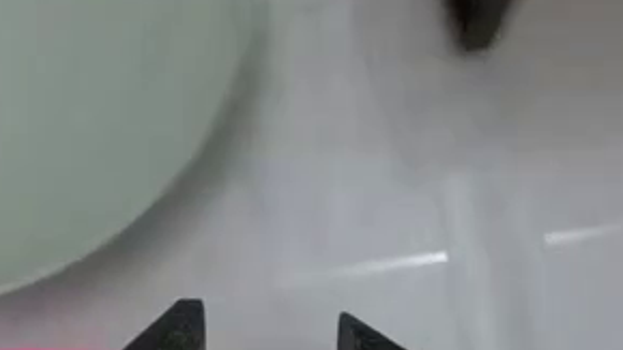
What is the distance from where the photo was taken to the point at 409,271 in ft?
0.671

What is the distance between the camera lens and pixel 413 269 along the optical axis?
20.5 centimetres

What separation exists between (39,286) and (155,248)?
3.9cm

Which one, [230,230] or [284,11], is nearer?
[230,230]

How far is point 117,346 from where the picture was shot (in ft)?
0.652

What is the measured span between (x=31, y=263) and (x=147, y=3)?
9.5 cm

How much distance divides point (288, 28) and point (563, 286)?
0.112m

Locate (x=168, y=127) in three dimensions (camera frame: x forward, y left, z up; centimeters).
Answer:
(21.8, 4.5, 1.5)

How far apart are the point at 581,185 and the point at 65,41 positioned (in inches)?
6.56

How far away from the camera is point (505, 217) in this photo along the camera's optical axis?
0.685 feet

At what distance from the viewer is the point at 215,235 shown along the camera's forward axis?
0.685 feet

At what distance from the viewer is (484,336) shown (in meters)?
0.199

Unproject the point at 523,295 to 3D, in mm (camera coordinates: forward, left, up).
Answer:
(202, -57, -33)

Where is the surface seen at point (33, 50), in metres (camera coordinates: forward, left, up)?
(0.230, 0.095, 0.043)

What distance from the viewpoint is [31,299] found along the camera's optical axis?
0.203m

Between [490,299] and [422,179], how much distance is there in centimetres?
3.9

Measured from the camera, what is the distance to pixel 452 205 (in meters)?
0.210

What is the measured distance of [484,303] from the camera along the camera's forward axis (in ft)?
0.661

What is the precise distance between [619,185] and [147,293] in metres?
0.138

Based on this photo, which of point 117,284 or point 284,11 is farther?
point 284,11

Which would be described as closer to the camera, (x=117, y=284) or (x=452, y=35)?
(x=117, y=284)
